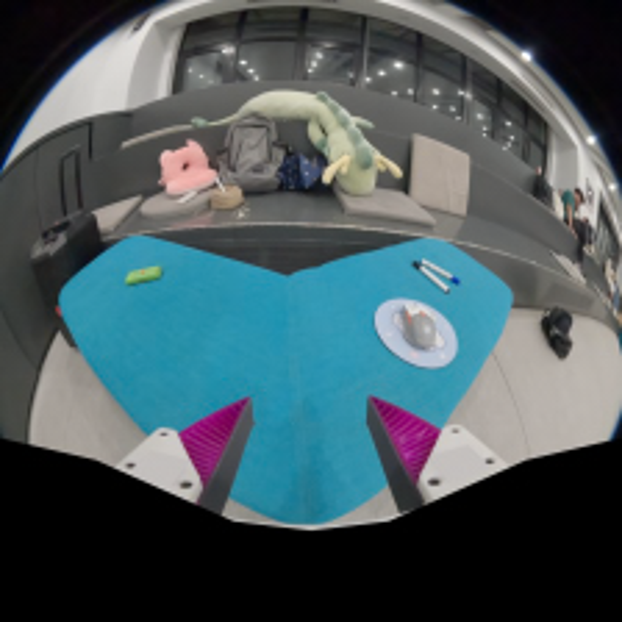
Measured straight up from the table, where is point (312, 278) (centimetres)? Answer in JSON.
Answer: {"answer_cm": 0.0}
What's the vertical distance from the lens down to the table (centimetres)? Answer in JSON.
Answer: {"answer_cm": 34.7}
